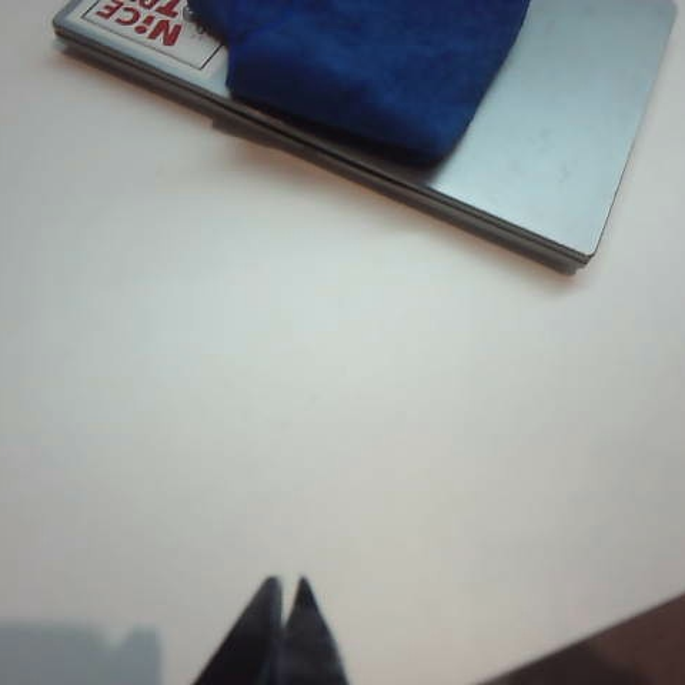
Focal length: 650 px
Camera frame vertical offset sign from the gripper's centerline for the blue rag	up
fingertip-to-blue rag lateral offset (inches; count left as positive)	-1.2
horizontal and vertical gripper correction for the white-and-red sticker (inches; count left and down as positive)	(+4.0, -2.3)
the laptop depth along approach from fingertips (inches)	11.2
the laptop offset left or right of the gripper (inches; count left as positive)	-4.1
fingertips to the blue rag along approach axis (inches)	11.8
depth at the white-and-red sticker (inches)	14.4
